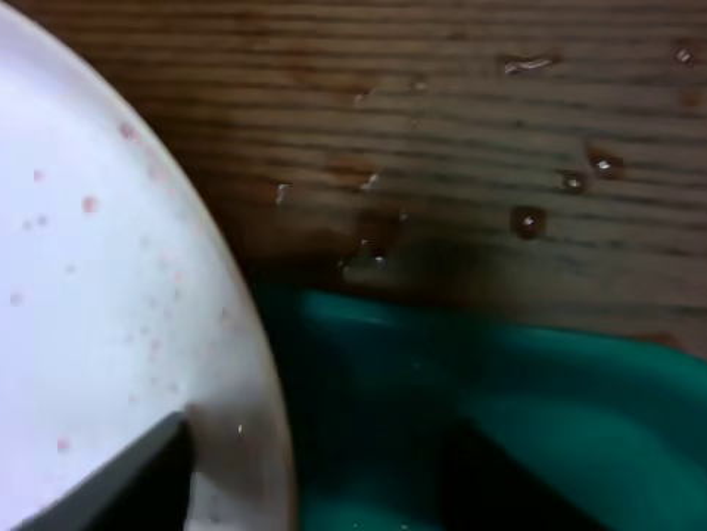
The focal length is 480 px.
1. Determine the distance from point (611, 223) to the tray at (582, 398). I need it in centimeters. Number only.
3.5
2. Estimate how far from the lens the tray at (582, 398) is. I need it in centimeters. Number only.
9.5
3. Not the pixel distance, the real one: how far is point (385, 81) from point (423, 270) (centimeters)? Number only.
4.3
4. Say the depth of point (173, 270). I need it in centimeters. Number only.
9.7
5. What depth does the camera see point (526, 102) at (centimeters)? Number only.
10.2
